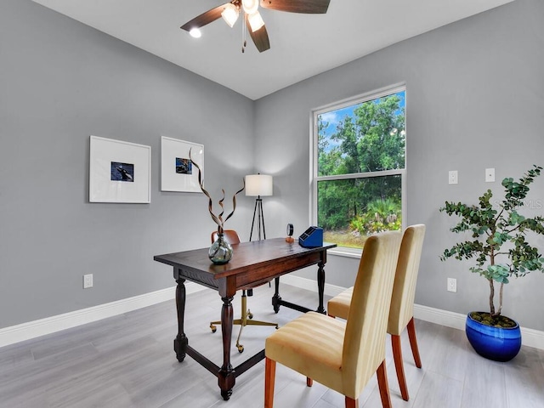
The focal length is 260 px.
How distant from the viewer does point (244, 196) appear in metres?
3.97

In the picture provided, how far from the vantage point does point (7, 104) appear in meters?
2.06

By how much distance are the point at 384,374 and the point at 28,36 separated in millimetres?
3582

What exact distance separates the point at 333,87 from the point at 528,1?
68.8 inches

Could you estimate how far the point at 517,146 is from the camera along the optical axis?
209 cm

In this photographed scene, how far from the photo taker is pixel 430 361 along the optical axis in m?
1.83

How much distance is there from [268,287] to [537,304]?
2606mm

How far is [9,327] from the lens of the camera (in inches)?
80.8

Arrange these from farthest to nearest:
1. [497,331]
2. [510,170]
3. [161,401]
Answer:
1. [510,170]
2. [497,331]
3. [161,401]

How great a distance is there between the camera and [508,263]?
2133 millimetres

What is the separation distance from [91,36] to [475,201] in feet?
12.8

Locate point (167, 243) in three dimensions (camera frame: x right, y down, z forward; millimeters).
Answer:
(-1249, 474, 3061)

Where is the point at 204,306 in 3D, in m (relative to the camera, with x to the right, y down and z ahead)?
(-0.74, 1.13, 2.81)

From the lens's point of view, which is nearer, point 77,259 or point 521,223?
point 521,223

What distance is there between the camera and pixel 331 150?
3373 mm

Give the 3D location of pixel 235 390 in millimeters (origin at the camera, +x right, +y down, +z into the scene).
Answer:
(-227, 1143, 1563)

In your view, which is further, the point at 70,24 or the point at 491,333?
the point at 70,24

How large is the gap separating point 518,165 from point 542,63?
798 mm

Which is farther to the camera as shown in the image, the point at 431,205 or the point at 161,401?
the point at 431,205

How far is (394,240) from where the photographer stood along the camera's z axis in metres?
1.15

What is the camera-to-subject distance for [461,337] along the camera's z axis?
7.07 ft

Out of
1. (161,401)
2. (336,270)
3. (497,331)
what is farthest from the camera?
(336,270)

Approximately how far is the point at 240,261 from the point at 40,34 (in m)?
2.66
